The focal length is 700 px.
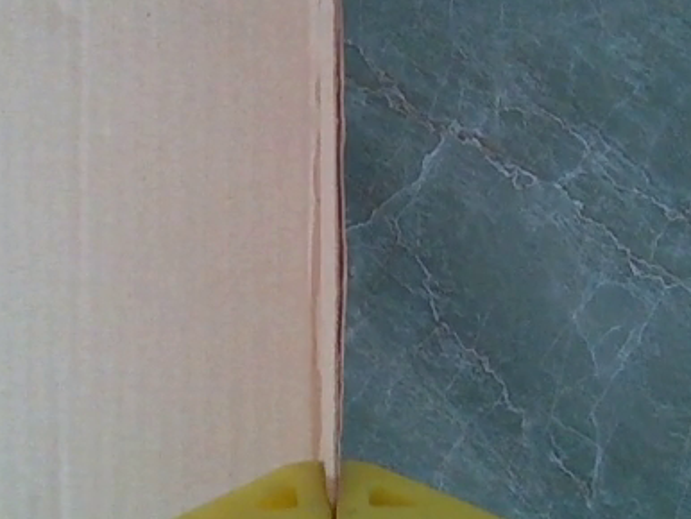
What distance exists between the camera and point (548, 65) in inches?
7.52

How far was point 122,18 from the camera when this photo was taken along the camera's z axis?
0.120 metres

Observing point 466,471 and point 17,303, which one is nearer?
point 17,303

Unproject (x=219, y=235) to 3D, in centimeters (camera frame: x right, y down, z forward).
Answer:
(-2.2, -0.4, 12.0)

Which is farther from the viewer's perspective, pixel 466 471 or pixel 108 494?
pixel 466 471

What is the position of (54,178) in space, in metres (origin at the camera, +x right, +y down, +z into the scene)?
(-0.051, -0.014, 0.121)

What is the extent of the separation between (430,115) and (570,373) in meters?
0.074

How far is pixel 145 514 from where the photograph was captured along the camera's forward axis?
0.121 m

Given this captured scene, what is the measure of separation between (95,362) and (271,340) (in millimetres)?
31

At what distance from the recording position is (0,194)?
0.402 ft

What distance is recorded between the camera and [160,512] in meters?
0.120

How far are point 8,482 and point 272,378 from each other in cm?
5.1

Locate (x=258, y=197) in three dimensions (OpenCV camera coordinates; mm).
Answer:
(-15, -11, 119)

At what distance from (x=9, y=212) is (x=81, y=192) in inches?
0.54

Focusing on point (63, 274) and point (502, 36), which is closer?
point (63, 274)

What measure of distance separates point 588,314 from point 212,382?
10.5 cm

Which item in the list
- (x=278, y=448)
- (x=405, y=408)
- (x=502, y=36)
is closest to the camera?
(x=278, y=448)

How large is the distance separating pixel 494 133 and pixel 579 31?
0.042 meters

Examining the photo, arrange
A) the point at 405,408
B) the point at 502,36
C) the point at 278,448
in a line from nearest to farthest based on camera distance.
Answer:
the point at 278,448, the point at 405,408, the point at 502,36

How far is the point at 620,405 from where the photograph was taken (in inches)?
7.00

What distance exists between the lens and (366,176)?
0.575 feet

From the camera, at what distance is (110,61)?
0.395 ft

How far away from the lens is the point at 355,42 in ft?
0.595
